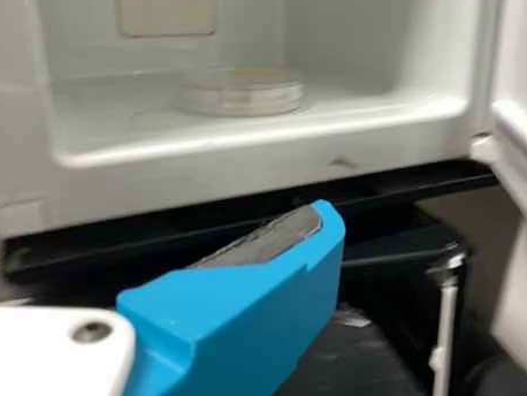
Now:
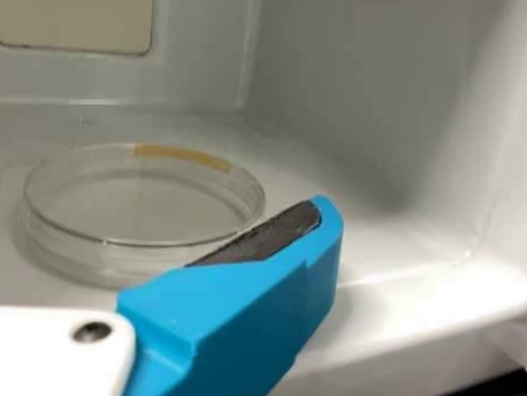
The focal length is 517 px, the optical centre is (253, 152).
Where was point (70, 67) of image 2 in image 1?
[168, 47]
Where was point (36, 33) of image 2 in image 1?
[145, 27]
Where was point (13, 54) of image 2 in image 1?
[132, 42]
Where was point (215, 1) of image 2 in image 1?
out of view
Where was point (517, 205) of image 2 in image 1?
[449, 60]
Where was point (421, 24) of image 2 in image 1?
out of view
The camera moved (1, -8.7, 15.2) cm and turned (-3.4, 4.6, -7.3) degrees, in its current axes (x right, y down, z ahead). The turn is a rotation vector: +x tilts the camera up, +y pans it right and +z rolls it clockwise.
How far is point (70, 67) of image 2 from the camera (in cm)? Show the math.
Match in image 1: (168, 47)
Lens distortion: small
Corrected for the turn = (168, 47) rotated by (3.4, -4.6, 7.3) degrees = (140, 0)
Parallax in x = 140 − 70 = 70 px
Pixels from centre = 140 − 253 = -113 px
Depth = (focal length × move right − pixels from centre × move ahead) / parallax = (517 × 1 − (-113) × 15.2) / 70 = (517 − (-1717.6)) / 70 = 2234.6 / 70 = 31.9 cm
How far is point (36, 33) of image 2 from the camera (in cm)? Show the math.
Match in image 1: (145, 27)
Lens distortion: small
Corrected for the turn = (145, 27) rotated by (3.4, -4.6, 7.3) degrees = (118, -25)
Parallax in x = 118 − 36 = 82 px
Pixels from centre = 118 − 253 = -135 px
Depth = (focal length × move right − pixels from centre × move ahead) / parallax = (517 × 1 − (-135) × 15.2) / 82 = (517 − (-2052)) / 82 = 2569 / 82 = 31.3 cm
